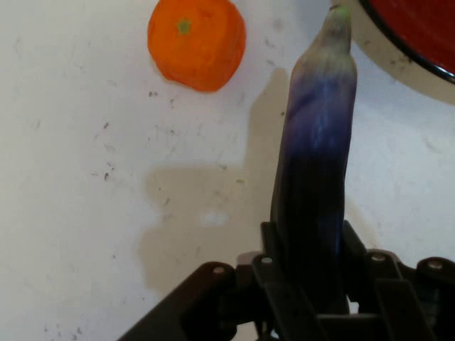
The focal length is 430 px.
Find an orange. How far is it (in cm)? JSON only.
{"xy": [197, 42], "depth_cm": 26.3}
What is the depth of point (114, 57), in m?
0.320
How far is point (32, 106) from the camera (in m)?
0.328
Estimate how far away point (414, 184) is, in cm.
29.1
